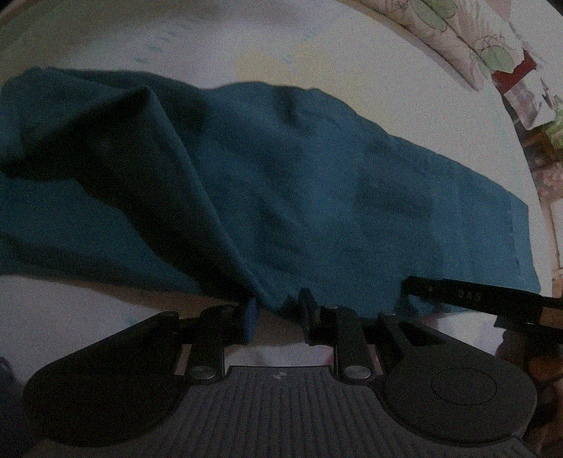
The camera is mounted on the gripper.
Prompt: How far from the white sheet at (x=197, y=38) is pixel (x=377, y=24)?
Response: 46.7 centimeters

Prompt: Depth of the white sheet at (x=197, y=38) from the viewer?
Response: It's roughly 22.7 centimeters from the lens.

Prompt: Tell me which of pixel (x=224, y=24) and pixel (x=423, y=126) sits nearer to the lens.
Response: Pixel (x=224, y=24).

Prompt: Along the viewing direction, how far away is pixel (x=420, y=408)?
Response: That's 4.4 centimeters.

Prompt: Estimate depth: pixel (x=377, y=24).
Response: It's 43.3 centimeters away.

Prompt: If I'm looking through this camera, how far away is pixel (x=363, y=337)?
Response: It's roughly 7.5 centimeters from the lens.

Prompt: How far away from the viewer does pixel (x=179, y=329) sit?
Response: Around 8.2 centimeters.

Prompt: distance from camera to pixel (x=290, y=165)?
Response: The camera is 16.0 centimeters from pixel (x=290, y=165).

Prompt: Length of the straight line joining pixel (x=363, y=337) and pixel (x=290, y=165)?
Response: Roughly 11.5 centimeters.

